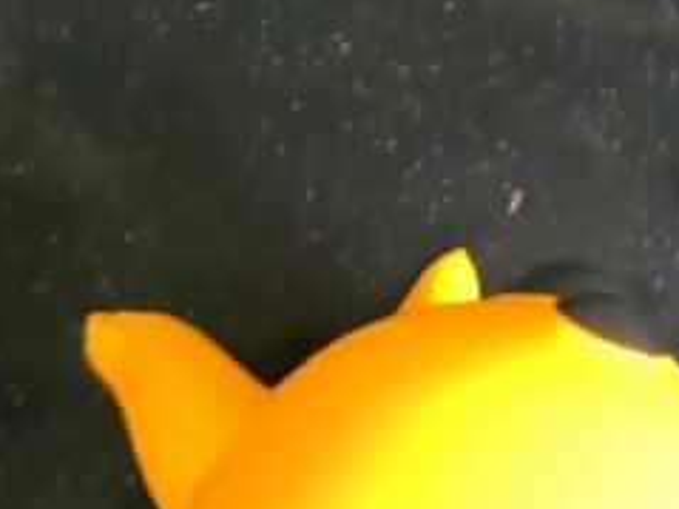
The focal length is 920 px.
**Question:** Roughly how far is the spot at (242, 274) from the spot at (424, 186) in the actual scene, in cm? Number only.
**Answer:** 4.0

**Question:** Roughly how far is the spot at (629, 231) from the spot at (671, 328) in the actual scene, in cm? Number only.
**Answer:** 2.2

**Question:** Roughly how far is the spot at (140, 299) from the spot at (436, 123) in the actual scene, in cm? Number only.
**Answer:** 6.9

